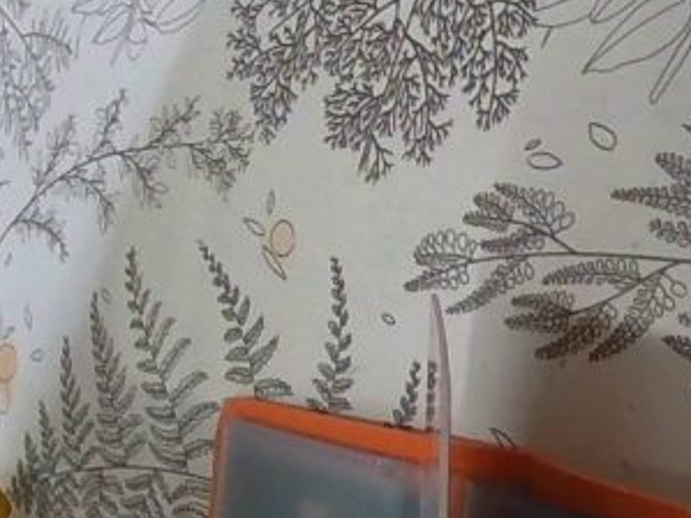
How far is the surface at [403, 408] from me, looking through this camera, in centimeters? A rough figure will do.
15 centimeters.
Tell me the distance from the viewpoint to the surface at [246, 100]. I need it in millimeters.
193 millimeters.
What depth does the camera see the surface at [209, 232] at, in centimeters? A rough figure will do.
20 centimeters.
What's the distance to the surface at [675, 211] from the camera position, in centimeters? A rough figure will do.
12 centimeters.
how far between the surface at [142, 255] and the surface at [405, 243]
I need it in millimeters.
85 millimeters.
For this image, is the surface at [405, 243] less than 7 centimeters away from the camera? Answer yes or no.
No.
